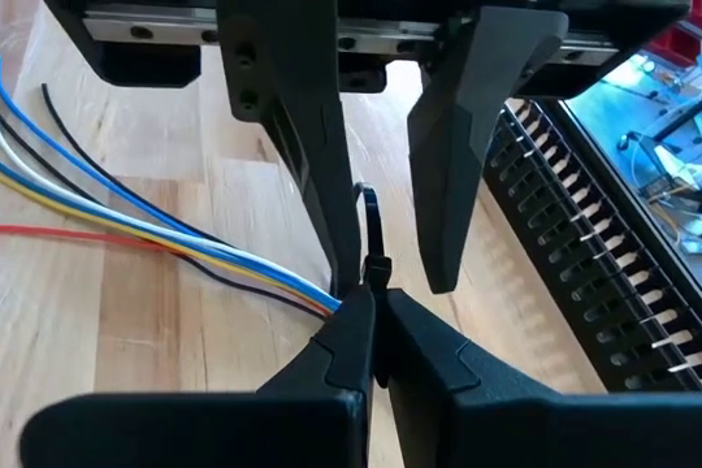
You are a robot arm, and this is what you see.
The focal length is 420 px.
**Question:** How far away along the pointing direction is the black strip located at (x=63, y=180) from the gripper fingertips?
A. 0.049m
B. 0.088m
**Answer:** B. 0.088m

**Question:** State the lateral offset of the black strip located at (x=63, y=180) with respect to the gripper tips.
A. right 0.135m
B. left 0.135m
**Answer:** B. left 0.135m

**Question:** Seen from my wrist camera, is the black strip located at (x=63, y=180) above or below my line, and how far, in m?
**Answer:** up 0.012m

